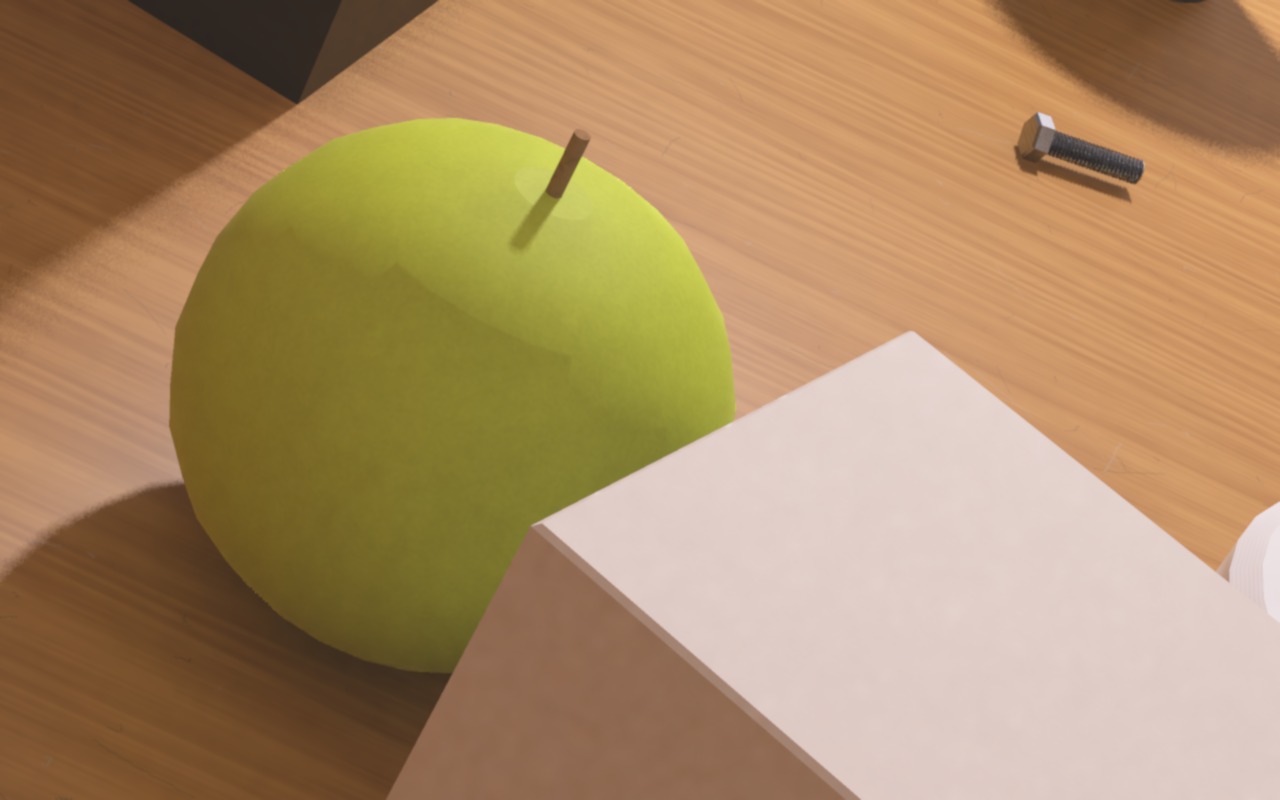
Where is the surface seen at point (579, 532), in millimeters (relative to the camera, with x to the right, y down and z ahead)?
(-7, 15, 345)

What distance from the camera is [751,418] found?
14.91 inches

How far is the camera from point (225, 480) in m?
0.407

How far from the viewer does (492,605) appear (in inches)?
13.77

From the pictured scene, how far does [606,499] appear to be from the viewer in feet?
1.155

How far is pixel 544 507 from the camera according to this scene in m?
0.398

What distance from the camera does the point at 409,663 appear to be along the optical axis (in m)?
0.419

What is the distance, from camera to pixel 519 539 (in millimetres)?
399

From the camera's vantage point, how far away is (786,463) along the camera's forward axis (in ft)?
1.228

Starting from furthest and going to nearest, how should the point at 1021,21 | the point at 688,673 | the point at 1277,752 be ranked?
the point at 1021,21 > the point at 1277,752 > the point at 688,673

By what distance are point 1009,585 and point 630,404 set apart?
0.197ft

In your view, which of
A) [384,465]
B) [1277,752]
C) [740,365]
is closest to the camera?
[1277,752]

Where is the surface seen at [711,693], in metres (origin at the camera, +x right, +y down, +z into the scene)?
(0.008, 0.033, 0.335)

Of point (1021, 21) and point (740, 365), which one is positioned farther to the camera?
point (1021, 21)

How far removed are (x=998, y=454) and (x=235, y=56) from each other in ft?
0.690

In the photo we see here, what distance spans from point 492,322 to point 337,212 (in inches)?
1.11

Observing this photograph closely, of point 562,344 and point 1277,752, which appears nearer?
point 1277,752

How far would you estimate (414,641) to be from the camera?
411 millimetres

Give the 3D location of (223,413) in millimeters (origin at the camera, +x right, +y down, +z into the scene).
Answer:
(-57, 2, 406)

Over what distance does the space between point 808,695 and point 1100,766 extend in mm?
39

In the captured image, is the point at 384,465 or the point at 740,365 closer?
the point at 384,465

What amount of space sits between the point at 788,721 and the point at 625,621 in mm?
22

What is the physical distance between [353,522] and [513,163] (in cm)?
5.6
